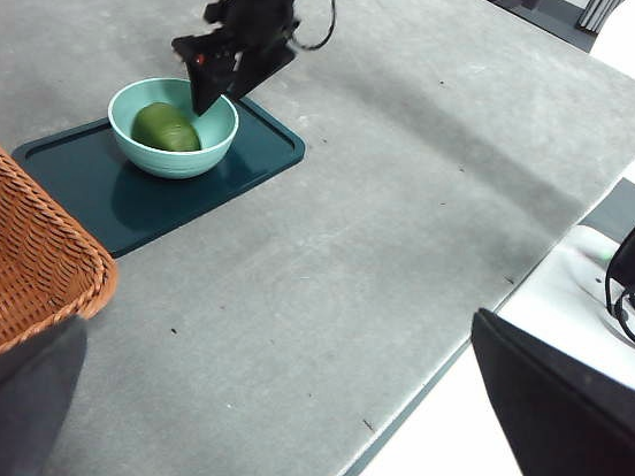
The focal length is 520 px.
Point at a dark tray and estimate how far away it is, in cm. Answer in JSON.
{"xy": [128, 206], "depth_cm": 48.0}
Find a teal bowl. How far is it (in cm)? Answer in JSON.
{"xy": [217, 125], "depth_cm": 53.9}
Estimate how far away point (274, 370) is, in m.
0.39
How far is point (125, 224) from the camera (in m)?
0.46
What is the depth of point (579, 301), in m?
0.51
